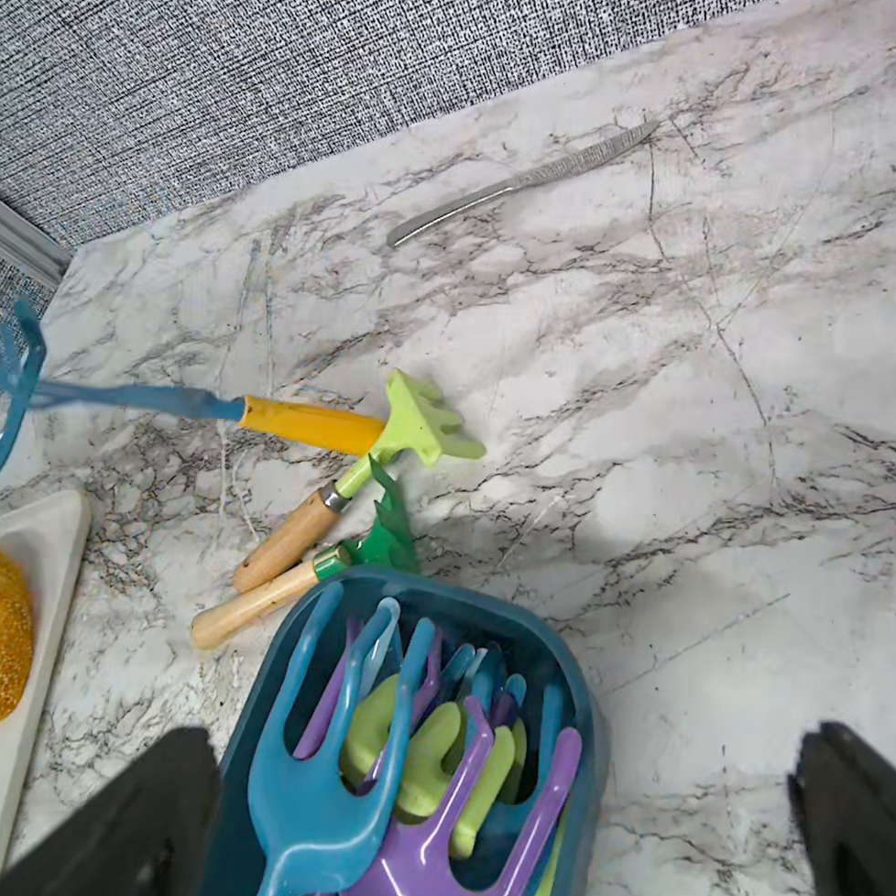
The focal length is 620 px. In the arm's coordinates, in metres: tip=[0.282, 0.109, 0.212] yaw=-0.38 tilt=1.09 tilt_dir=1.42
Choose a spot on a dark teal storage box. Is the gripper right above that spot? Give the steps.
Dark teal storage box: pixel (475, 618)
Spot straight below the gripper: (707, 822)
Gap right in the image ≈ -0.080 m
Gap up in the image ≈ 0.070 m
Image right, in the arm's axes = (cos(yaw), sin(yaw)) = (cos(-0.38), sin(-0.38)) = (0.929, -0.371)
Image up, in the arm's axes = (-sin(yaw), cos(yaw)) = (0.371, 0.929)
Move = gap right × image right + gap up × image up = -0.080 × (0.929, -0.371) + 0.070 × (0.371, 0.929) = (-0.048, 0.095) m
New position = tip + move = (0.282, 0.109) + (-0.048, 0.095) = (0.234, 0.204) m
Distance to move = √((-0.048)² + 0.095²) = 0.106 m
Lined up (within 0.02 m)? 0.106 ≥ 0.02, so no
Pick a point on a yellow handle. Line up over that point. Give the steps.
Yellow handle: pixel (340, 431)
Spot straight below the gripper: (707, 822)
Gap right in the image ≈ -0.189 m
Gap up in the image ≈ 0.199 m
Image right, in the arm's axes = (cos(yaw), sin(yaw)) = (cos(-0.38), sin(-0.38)) = (0.929, -0.371)
Image up, in the arm's axes = (-sin(yaw), cos(yaw)) = (0.371, 0.929)
Move = gap right × image right + gap up × image up = -0.189 × (0.929, -0.371) + 0.199 × (0.371, 0.929) = (-0.102, 0.255) m
New position = tip + move = (0.282, 0.109) + (-0.102, 0.255) = (0.180, 0.364) m
Distance to move = √((-0.102)² + 0.255²) = 0.275 m
Already lined up (within 0.02 m)? 0.275 ≥ 0.02, so no
